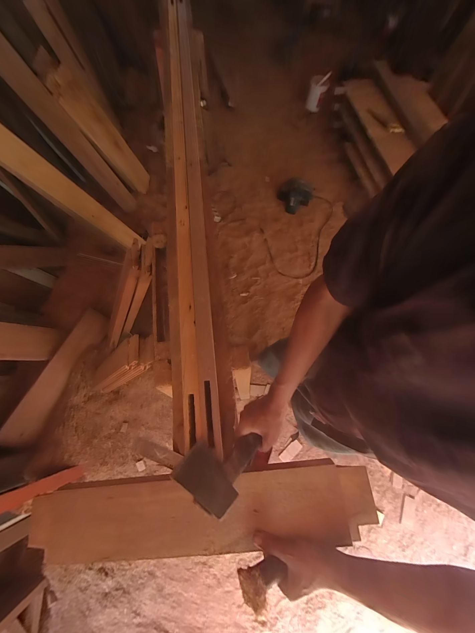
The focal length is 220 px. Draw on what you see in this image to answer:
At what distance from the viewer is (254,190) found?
66.58 inches

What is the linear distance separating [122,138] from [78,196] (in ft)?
2.415

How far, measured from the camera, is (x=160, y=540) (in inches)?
16.68

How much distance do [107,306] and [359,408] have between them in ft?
4.033

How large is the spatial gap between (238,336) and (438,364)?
120.2 cm

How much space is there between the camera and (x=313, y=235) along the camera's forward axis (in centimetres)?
157.4

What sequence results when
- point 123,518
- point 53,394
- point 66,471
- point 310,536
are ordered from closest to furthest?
1. point 310,536
2. point 123,518
3. point 66,471
4. point 53,394

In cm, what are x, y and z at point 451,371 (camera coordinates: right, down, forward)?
(17.1, 4.4, 17.5)

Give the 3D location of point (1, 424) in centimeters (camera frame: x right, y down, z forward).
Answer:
(-90.3, 41.3, 83.6)

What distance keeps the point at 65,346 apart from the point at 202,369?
85.3 cm

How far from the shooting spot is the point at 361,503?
1.343 ft

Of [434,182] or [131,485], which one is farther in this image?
[131,485]

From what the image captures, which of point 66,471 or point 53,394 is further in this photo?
point 53,394

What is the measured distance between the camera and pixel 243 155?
168.9cm

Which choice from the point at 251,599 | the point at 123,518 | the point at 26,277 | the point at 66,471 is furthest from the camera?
the point at 26,277

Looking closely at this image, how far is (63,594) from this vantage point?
0.867 m

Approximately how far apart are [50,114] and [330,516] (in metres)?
1.745

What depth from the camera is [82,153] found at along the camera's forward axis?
1150mm

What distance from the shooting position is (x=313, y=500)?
413 millimetres

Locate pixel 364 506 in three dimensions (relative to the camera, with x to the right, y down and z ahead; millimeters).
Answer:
(237, 354, 408)

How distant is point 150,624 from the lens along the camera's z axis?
894 millimetres

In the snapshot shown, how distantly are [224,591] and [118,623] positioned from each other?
1.431 feet
